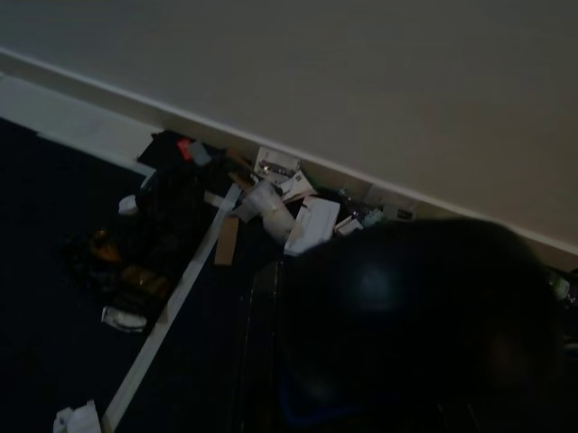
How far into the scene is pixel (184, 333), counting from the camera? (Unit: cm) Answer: 72
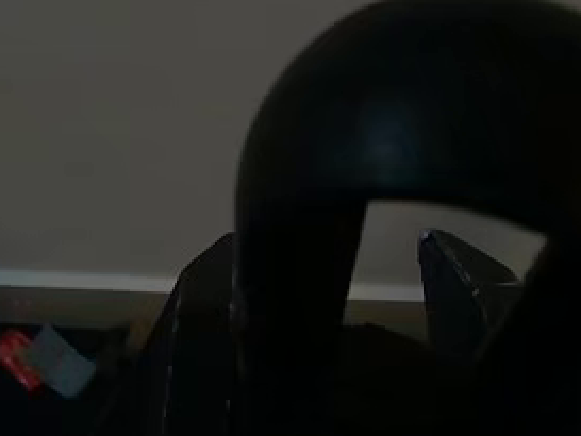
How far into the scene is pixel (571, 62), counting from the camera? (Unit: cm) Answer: 7
